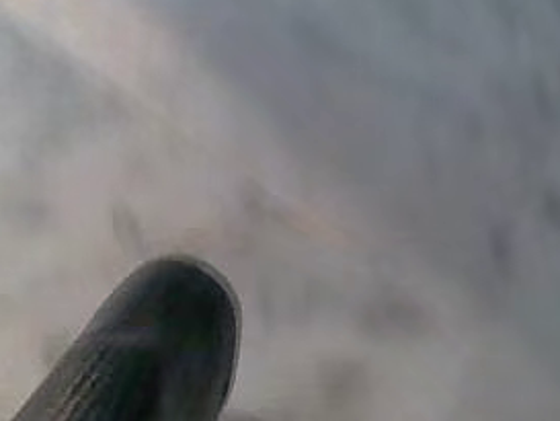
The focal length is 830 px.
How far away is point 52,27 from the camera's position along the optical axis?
672 mm

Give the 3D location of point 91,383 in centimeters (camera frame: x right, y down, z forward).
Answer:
(-1.6, 1.4, 6.9)

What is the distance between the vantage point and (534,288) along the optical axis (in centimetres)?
63.3

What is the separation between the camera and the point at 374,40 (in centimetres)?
66.3

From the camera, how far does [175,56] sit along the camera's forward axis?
26.21 inches

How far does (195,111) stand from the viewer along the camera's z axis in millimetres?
659

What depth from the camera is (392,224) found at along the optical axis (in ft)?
2.11

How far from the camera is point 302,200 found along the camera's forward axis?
2.122 feet

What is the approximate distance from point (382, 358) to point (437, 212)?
4.78 inches

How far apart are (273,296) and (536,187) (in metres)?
0.22

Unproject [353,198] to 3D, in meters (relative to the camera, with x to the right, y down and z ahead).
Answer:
(0.058, -0.009, 0.646)

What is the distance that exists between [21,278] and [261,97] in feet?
0.76

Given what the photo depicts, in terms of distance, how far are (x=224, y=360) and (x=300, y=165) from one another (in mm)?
556

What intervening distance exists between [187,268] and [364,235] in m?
0.55

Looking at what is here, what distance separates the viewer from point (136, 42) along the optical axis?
2.192 ft

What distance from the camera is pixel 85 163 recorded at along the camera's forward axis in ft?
2.16

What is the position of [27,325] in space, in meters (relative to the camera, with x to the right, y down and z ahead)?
(-0.192, 0.089, 0.644)

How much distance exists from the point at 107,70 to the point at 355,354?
0.964 ft
